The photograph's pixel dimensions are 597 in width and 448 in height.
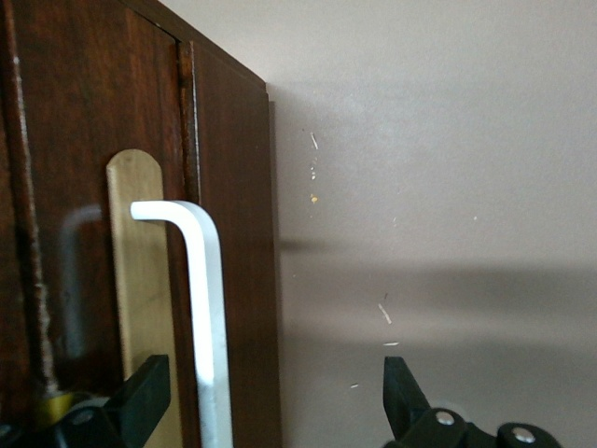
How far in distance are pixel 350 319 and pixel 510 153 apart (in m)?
0.16

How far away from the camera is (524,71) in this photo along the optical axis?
231 millimetres

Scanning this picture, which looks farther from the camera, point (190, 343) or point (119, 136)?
point (190, 343)

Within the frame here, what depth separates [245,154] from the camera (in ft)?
0.77

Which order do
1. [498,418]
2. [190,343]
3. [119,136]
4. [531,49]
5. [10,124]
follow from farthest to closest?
1. [498,418]
2. [531,49]
3. [190,343]
4. [119,136]
5. [10,124]

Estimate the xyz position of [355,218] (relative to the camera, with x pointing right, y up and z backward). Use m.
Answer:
(0.041, 0.007, -0.272)

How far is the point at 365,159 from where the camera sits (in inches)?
10.47

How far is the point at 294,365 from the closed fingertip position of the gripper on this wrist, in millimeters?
143

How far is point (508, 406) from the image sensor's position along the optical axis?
0.25 meters

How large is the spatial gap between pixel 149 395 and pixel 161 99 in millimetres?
123

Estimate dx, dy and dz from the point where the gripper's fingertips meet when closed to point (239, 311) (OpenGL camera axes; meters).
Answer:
(-0.028, 0.011, -0.058)

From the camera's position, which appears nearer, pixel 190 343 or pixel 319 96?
pixel 190 343

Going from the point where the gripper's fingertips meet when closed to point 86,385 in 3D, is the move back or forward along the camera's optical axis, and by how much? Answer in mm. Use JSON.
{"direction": "back", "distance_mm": 42}

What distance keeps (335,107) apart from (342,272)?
124 millimetres

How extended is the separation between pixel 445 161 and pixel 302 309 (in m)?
0.15

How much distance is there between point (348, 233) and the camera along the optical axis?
10.81 inches

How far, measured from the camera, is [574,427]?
9.55 inches

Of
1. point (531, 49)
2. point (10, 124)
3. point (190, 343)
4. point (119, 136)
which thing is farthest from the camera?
point (531, 49)

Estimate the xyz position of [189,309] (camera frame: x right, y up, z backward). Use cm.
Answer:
(-5.4, -3.9, -17.5)

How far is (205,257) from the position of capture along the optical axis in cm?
13.6

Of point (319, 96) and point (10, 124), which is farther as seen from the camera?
point (319, 96)

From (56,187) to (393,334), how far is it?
0.773 ft

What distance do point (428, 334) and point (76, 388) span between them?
224 mm

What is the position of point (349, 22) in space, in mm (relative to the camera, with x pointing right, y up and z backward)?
(35, 148, -259)

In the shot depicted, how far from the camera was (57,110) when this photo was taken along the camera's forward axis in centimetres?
11.4

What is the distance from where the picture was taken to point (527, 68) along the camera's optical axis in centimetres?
23.1

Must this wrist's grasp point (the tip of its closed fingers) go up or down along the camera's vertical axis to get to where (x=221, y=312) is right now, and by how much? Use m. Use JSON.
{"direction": "up", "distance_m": 0.028}
